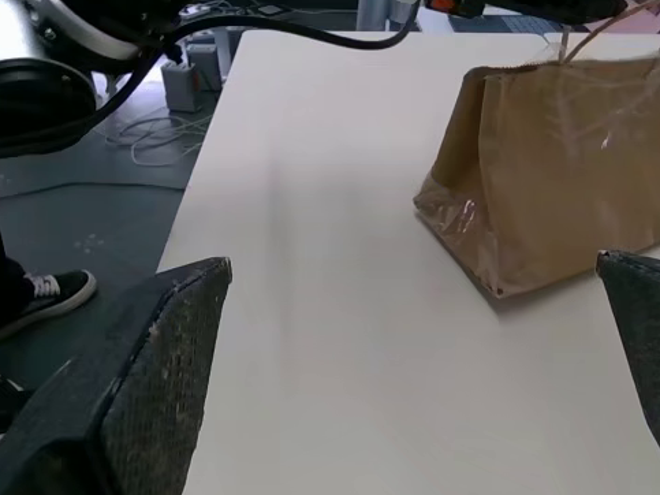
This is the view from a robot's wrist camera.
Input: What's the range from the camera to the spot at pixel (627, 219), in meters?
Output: 0.356 meters, roughly.
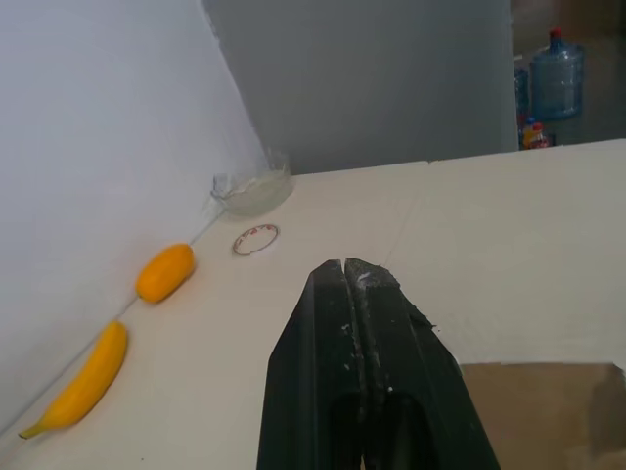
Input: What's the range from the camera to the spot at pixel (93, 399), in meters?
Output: 0.468 meters, roughly.
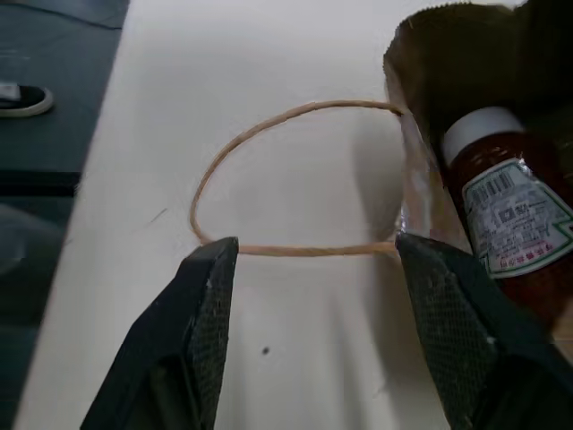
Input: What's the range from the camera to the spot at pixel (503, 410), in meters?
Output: 0.061 meters, roughly.
